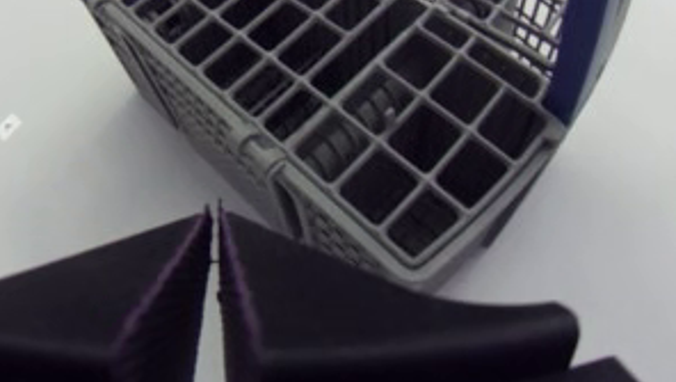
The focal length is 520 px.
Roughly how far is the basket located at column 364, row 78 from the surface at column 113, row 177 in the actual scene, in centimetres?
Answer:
18.7
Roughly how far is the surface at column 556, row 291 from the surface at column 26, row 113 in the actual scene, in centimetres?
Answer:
33.7
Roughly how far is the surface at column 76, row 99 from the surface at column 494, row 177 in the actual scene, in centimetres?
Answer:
26.8
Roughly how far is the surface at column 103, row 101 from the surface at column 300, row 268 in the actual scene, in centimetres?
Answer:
27.4
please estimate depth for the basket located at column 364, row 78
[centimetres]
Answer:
15.2
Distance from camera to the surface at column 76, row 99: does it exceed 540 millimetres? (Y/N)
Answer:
N
